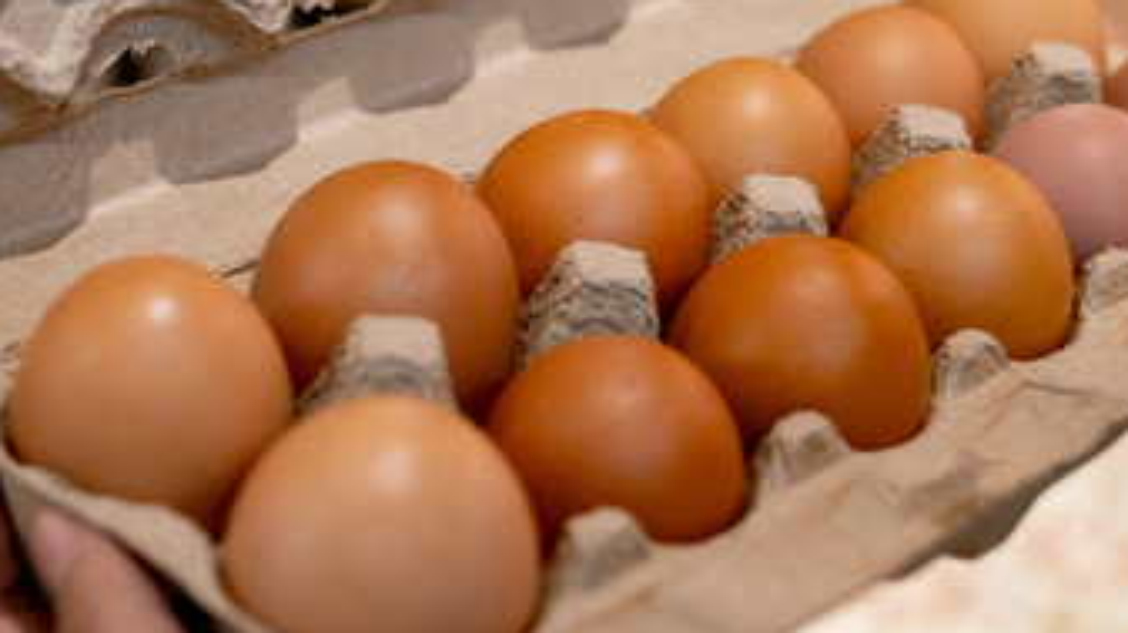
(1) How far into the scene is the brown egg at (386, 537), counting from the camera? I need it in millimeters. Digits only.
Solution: 344
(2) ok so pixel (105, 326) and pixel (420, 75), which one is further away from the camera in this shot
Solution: pixel (420, 75)
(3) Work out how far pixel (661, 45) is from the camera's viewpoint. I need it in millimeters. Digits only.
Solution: 486
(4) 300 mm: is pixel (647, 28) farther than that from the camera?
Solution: Yes
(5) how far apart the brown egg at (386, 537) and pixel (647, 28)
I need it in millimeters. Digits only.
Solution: 171
